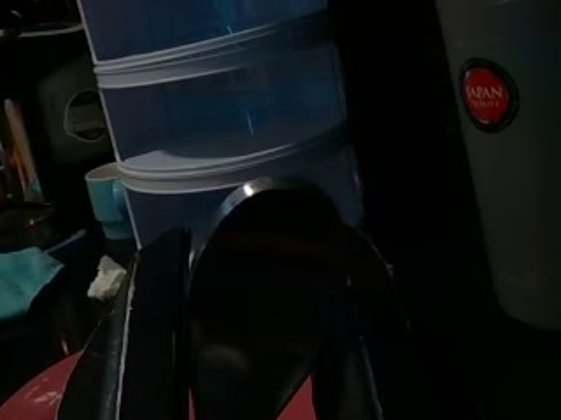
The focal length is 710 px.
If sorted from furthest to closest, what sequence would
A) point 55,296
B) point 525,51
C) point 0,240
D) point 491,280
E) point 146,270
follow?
point 0,240 → point 55,296 → point 491,280 → point 525,51 → point 146,270

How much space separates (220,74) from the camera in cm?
58.1

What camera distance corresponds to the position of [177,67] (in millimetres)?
576

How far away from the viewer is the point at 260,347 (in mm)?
102

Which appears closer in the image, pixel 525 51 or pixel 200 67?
pixel 525 51

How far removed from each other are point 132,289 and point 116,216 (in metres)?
0.660

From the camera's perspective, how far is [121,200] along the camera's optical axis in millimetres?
697

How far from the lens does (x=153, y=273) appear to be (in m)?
0.085

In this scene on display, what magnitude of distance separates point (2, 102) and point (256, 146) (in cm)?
38.1

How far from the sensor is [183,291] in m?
0.083

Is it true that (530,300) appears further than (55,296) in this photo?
No

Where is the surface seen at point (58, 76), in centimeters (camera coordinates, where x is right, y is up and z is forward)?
(-25.3, 15.3, 77.1)

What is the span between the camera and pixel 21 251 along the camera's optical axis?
0.712 meters

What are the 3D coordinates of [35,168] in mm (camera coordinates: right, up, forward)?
(-298, 50, 830)

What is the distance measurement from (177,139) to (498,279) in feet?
0.901

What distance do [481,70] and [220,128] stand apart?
0.236 meters

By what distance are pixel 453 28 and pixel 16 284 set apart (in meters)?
0.458

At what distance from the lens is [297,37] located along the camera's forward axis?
60.1 centimetres

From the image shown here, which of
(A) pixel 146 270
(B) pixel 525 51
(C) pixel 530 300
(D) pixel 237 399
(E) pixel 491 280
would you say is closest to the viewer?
(A) pixel 146 270

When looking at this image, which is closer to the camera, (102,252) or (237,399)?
(237,399)

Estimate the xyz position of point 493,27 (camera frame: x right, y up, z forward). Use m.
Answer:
(0.123, 0.108, 0.421)

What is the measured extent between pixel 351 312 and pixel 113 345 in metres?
0.027

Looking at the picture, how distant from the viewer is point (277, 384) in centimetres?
10.5
